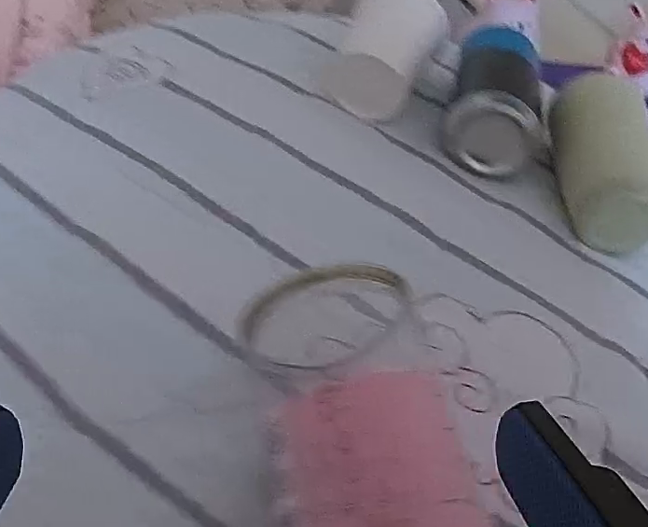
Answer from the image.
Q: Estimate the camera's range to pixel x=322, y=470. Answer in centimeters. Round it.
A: 16 centimeters
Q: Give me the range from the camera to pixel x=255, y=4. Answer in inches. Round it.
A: 54 inches
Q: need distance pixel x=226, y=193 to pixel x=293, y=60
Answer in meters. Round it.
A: 0.16 meters
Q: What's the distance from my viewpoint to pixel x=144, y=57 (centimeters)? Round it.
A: 37 centimeters
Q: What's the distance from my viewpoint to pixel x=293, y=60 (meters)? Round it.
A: 0.41 meters
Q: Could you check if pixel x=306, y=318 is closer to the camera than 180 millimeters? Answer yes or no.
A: no
